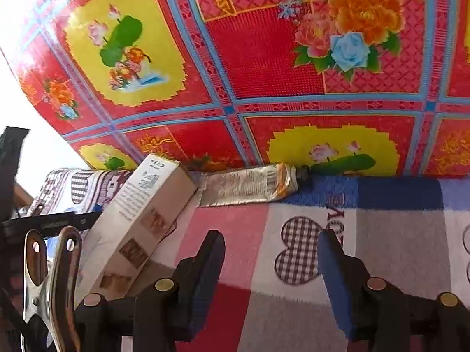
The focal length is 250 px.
**Please work out how wide the squeezed metallic tube seen at (252, 185) is.
(A) 2 cm (B) 3 cm**
(B)

**Could you figure out which of the checked blanket seen at (396, 265) and the squeezed metallic tube seen at (252, 185) is farther away?
(A) the checked blanket (B) the squeezed metallic tube**
(B)

**I'd like the distance from the camera to the red floral cloth seen at (313, 19).
(A) 6 cm (B) 3 cm (C) 12 cm**
(C)

